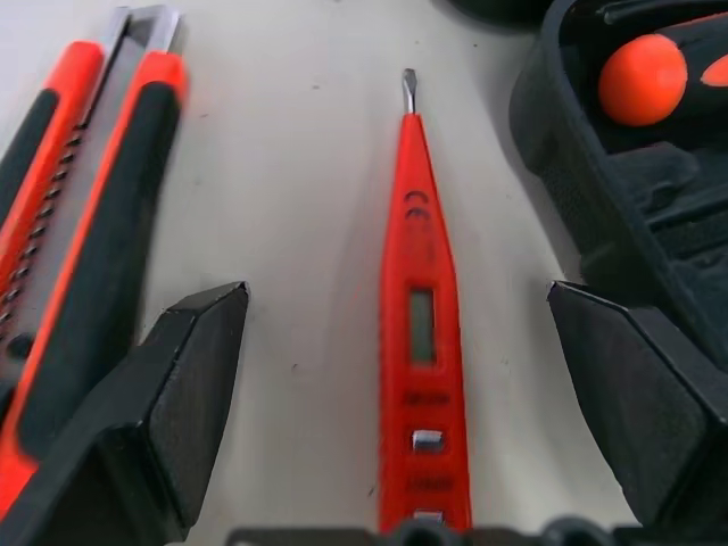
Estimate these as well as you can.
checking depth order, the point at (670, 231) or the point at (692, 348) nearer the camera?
The point at (692, 348), it seems.

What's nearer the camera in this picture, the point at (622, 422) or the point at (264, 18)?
Going with the point at (622, 422).

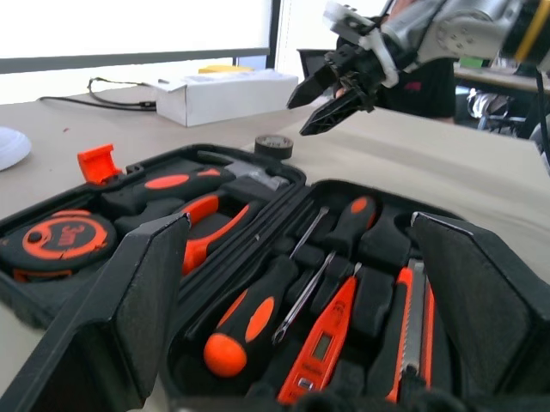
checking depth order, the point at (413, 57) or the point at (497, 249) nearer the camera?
The point at (497, 249), it seems.

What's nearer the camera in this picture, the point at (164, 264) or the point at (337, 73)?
Going with the point at (164, 264).

